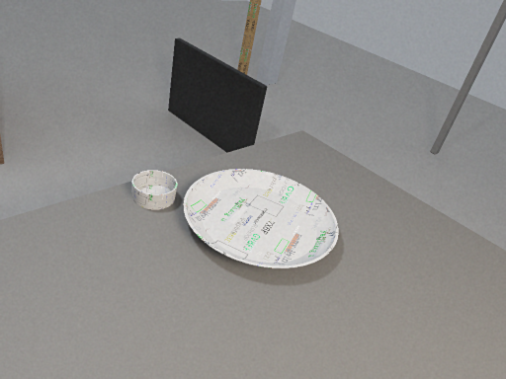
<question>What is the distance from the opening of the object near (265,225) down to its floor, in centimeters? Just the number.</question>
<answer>2</answer>
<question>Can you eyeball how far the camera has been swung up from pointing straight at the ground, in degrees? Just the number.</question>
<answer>57</answer>
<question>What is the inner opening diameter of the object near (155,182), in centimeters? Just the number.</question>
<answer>6</answer>
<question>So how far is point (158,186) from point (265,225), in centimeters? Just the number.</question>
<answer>18</answer>
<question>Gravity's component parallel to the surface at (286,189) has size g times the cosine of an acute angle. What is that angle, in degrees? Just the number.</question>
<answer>58</answer>
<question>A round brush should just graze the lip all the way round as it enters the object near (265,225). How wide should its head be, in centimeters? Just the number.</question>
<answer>22</answer>
